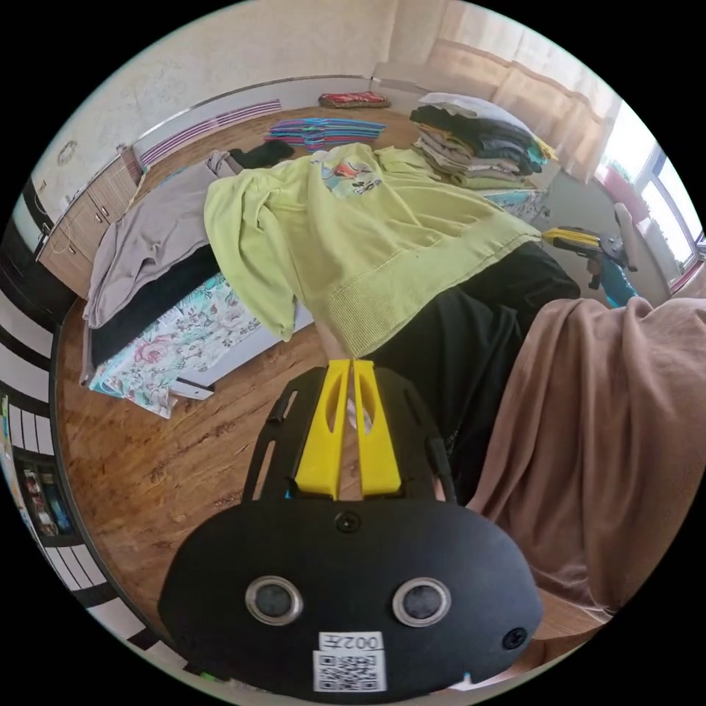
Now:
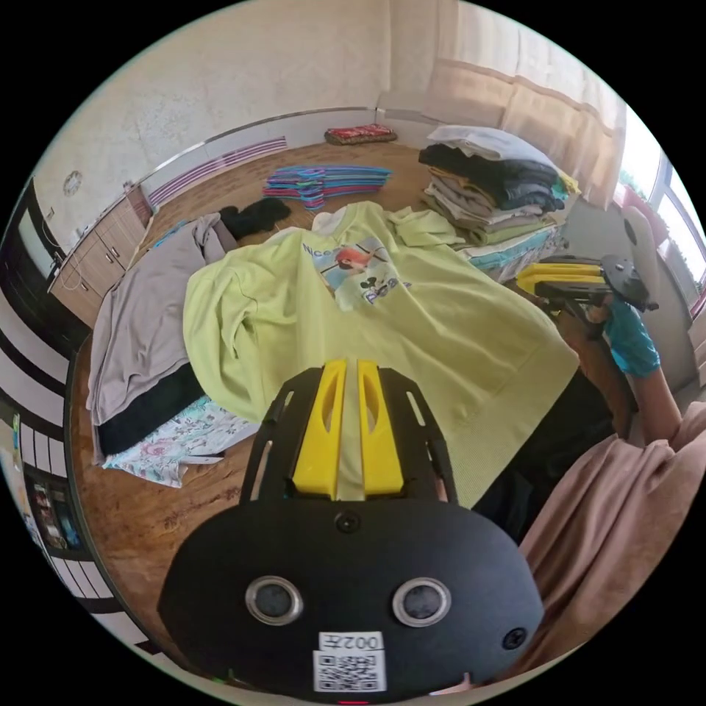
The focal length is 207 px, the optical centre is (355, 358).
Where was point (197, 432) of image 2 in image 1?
[196, 332]
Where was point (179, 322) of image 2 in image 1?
[197, 217]
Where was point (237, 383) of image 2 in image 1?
[249, 258]
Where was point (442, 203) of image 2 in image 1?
[428, 153]
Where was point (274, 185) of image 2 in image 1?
[276, 133]
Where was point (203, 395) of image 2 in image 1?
[215, 274]
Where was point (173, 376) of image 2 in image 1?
[185, 262]
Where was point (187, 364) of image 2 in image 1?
[205, 246]
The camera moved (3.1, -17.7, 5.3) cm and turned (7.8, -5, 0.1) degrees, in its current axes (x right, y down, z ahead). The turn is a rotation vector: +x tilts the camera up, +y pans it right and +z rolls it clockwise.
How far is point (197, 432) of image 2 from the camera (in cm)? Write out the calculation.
Same point in image 1: (196, 332)
Lens distortion: too large to triangulate
Depth by eye ≈ 37.5 cm
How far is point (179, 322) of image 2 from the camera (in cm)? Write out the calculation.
Same point in image 1: (197, 217)
Lens distortion: too large to triangulate
Depth by eye ≈ 30.3 cm
